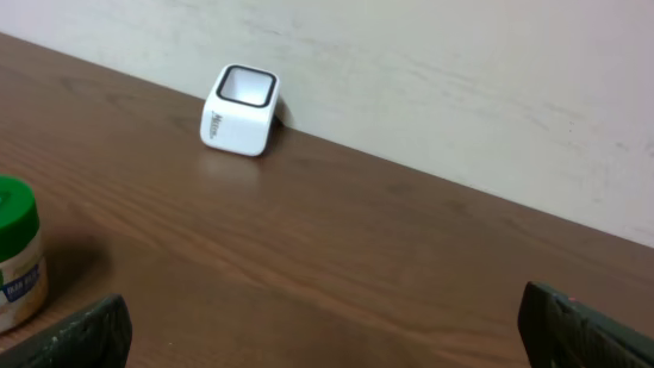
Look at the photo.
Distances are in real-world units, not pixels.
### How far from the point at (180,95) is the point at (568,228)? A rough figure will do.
25 inches

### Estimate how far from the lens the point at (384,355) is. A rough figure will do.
12 inches

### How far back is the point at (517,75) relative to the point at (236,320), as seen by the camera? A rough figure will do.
10 inches

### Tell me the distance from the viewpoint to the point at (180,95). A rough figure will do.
25 inches

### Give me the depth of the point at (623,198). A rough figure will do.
23 inches

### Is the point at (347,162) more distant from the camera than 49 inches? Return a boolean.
false

